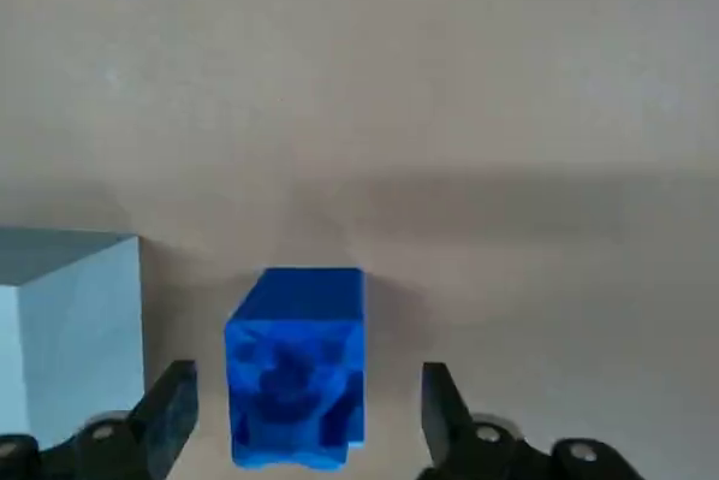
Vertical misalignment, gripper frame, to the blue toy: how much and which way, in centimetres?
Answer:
0.9 up
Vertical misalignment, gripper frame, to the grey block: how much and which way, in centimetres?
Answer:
2.1 up
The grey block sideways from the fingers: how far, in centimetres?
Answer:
8.8 left
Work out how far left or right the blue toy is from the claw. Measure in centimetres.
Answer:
0.4 left
